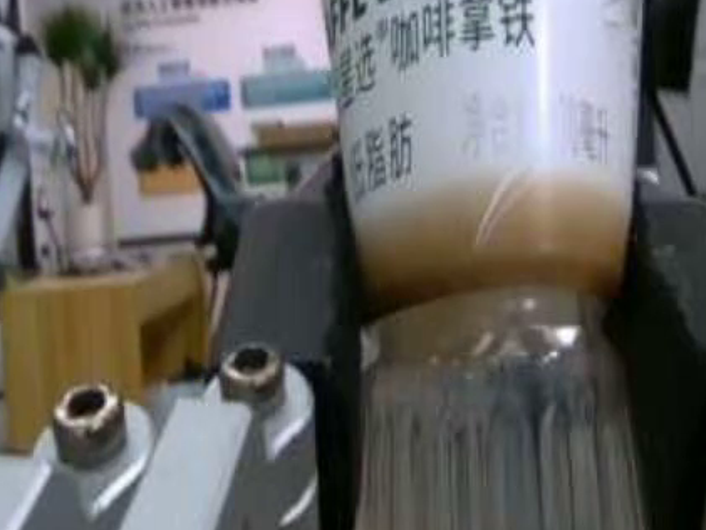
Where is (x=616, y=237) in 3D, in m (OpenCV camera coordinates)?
(0.037, -0.003, 0.114)

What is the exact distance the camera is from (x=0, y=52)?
11.799 ft

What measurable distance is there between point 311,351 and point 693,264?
0.052 metres

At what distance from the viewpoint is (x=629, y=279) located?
0.113 metres

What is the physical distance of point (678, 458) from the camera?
0.325ft

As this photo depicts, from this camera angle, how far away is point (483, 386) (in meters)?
0.107

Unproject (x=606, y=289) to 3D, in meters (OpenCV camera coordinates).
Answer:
(0.035, 0.002, 0.112)

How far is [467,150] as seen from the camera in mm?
106

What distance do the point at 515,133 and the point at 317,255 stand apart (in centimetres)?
2.9

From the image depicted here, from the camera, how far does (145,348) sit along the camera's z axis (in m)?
2.252

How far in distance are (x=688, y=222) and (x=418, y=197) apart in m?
0.040

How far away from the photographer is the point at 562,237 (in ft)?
0.357

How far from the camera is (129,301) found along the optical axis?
6.969 feet

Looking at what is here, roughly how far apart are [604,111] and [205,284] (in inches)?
101.42

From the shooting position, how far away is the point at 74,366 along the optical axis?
213.5 cm

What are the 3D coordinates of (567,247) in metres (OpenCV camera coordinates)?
(0.029, -0.002, 0.109)
